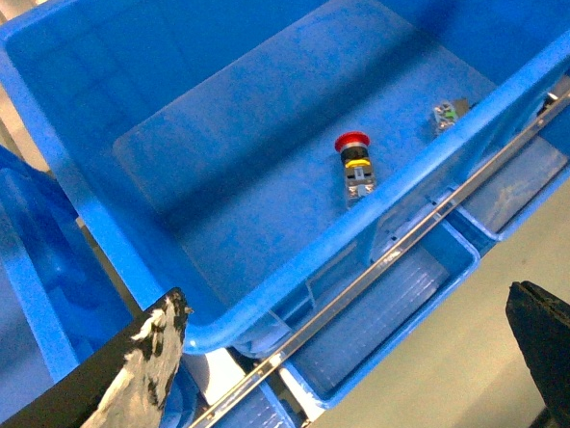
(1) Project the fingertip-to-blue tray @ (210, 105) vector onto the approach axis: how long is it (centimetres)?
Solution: 40.0
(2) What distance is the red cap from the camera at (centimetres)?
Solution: 41.6
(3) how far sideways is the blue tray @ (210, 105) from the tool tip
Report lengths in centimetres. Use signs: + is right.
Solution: -13.5
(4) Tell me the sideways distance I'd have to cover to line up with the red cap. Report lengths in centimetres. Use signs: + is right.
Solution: 3.1
